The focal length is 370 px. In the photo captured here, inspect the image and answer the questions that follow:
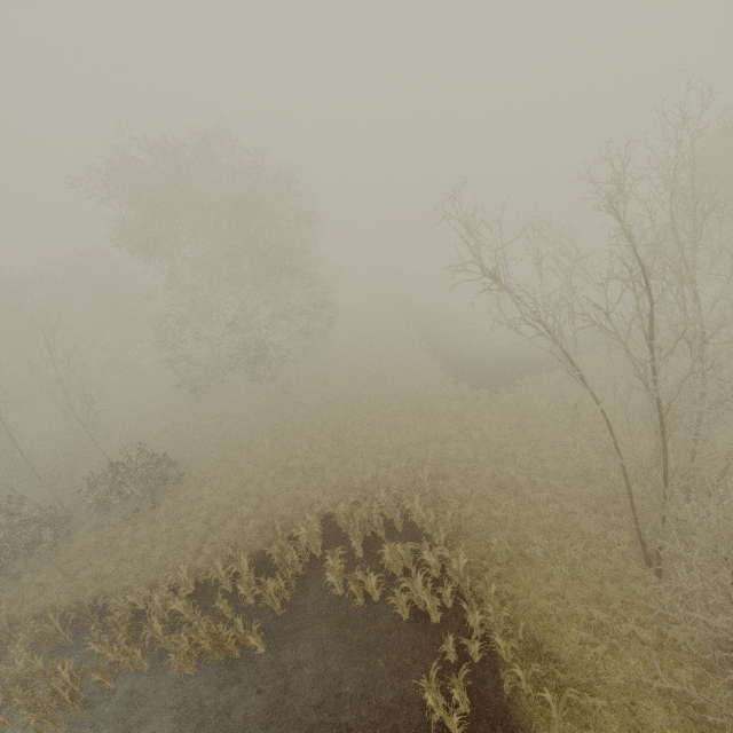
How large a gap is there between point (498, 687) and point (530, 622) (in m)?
2.02

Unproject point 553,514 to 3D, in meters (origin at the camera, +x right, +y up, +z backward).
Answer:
(6.94, -5.49, -13.58)

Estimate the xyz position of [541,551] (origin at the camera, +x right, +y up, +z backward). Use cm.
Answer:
(596, -631, -1250)

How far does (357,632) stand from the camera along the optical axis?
11.9 metres

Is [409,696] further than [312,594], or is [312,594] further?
[312,594]

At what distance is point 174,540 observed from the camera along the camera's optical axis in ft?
57.9

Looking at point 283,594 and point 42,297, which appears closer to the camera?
point 283,594

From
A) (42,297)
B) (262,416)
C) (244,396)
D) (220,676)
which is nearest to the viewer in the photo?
(220,676)

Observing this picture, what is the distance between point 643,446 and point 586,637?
862 centimetres

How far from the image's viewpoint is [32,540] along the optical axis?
18.1 meters

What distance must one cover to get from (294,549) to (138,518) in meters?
9.59

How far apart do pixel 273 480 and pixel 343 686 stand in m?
10.5

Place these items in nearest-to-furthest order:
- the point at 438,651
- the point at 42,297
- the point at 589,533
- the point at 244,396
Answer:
the point at 438,651 → the point at 589,533 → the point at 244,396 → the point at 42,297

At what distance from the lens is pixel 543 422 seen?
1812cm

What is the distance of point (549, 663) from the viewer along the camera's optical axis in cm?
972

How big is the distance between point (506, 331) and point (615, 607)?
2170cm

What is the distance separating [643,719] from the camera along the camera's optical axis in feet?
28.1

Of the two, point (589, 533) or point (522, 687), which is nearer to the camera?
point (522, 687)

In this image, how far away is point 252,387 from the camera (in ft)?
102

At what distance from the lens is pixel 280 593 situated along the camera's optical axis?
13.1m
